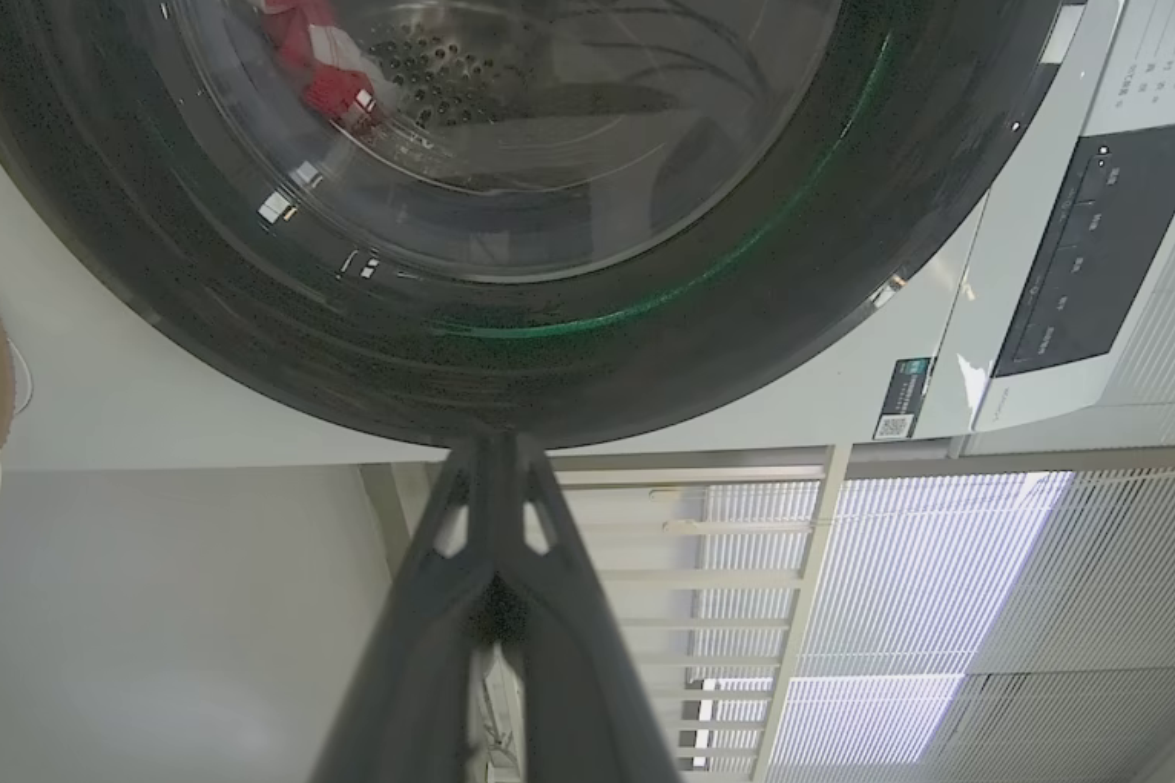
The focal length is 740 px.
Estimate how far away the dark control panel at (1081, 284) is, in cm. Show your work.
Real span ≈ 15.2 cm
Opposite edges: (1045, 369), (1148, 128)
Apparent span = sqrt((1148 - 1045)^2 + (369 - 128)^2) = 262 px
Depth = focal length * real span / apparent span = 740 * 15.2 / 262 = 42.9 cm
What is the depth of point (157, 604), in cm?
82.3
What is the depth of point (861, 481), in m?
1.652
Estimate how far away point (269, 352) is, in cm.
39.6
